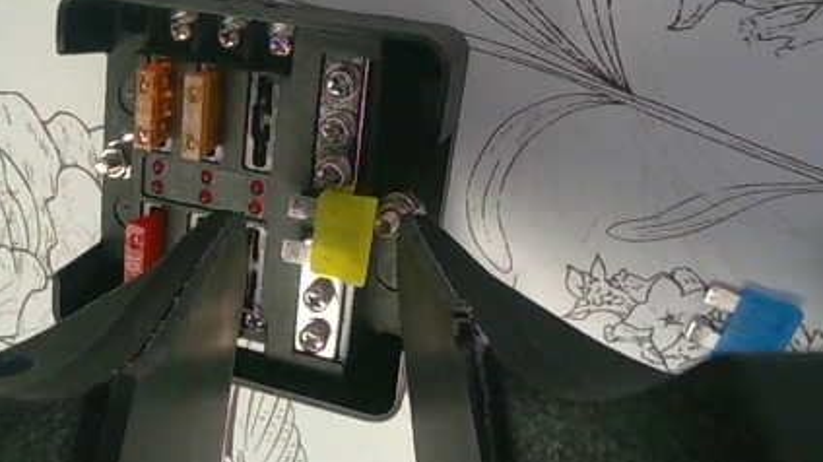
Which of the small blue fuse located at x=759, y=319 and the yellow fuse located at x=346, y=216 is closer to the fingertips of the robot arm?
The yellow fuse
How far in front of the end effector tip, along its axis, is the fuse box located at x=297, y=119? In meters, please.
Around 0.027m
Please report the left/right offset of the fuse box from the gripper. In meters, please.
Left: 0.002m
